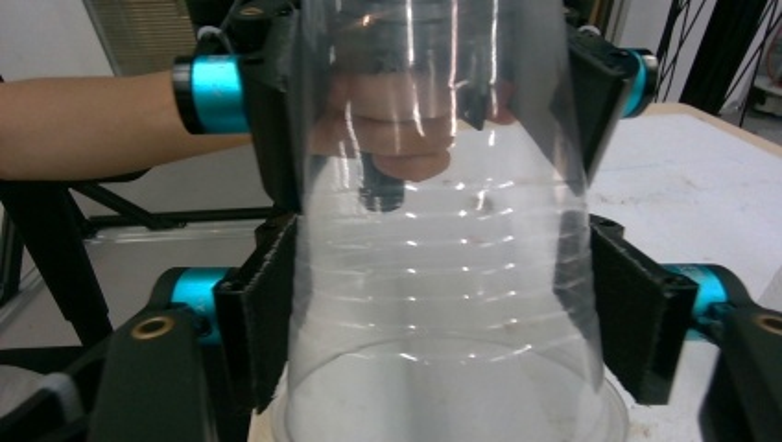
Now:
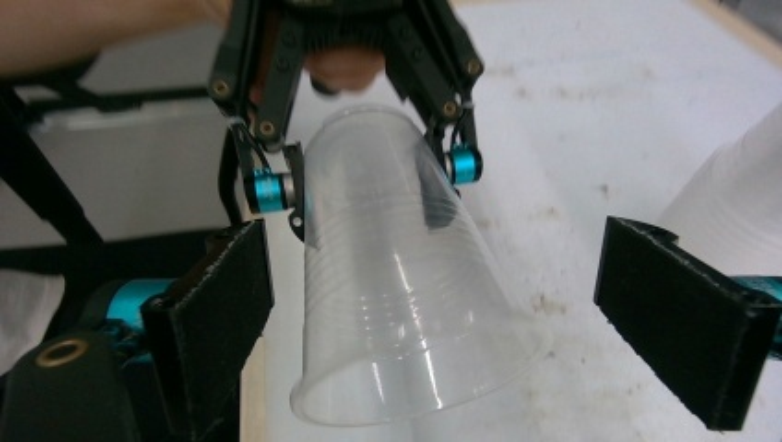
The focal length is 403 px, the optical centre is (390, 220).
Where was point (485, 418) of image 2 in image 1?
out of view
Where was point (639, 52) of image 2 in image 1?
[674, 165]
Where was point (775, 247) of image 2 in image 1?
out of view
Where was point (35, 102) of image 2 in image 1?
[94, 217]
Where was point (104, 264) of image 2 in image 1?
hidden
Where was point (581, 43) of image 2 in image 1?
[614, 157]
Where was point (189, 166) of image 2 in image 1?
hidden
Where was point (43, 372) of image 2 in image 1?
on the gripper
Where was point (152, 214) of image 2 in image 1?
hidden
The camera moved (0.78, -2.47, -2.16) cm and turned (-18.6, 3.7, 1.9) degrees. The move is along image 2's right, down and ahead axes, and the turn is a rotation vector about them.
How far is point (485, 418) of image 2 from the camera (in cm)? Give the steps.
In image 1: out of view, so can't triangulate
Depth ≈ 21.3 cm
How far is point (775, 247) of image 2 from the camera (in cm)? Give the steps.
In image 1: out of view, so can't triangulate
Depth ≈ 18.0 cm
